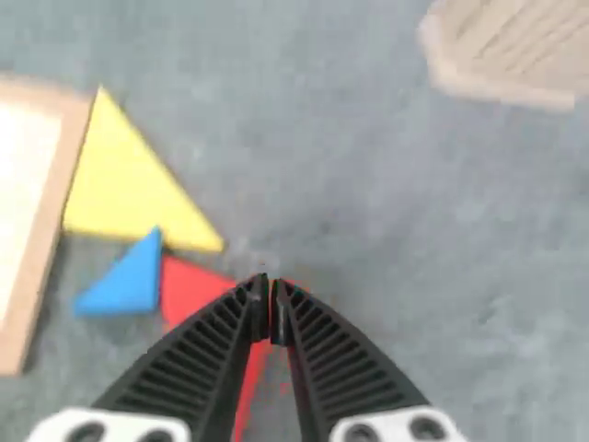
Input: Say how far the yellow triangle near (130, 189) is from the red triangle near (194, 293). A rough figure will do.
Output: 5 centimetres
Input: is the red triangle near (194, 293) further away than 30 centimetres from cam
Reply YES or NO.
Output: NO
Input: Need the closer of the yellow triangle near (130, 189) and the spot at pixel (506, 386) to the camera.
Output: The yellow triangle near (130, 189)
